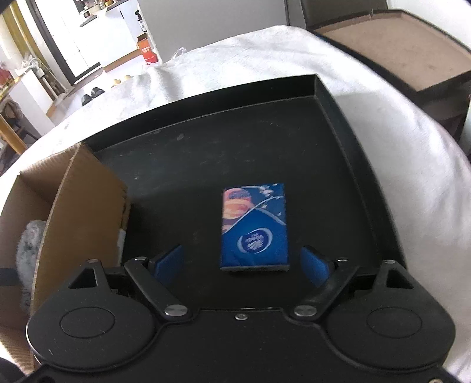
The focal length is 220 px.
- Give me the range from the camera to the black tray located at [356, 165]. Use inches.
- About 6.9 inches.
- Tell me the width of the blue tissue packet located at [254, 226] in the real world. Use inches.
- The blue tissue packet located at [254, 226]: about 1.9 inches.
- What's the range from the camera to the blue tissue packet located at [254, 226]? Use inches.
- 6.1 inches or so.
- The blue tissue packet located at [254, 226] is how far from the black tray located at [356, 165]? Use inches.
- 4.2 inches
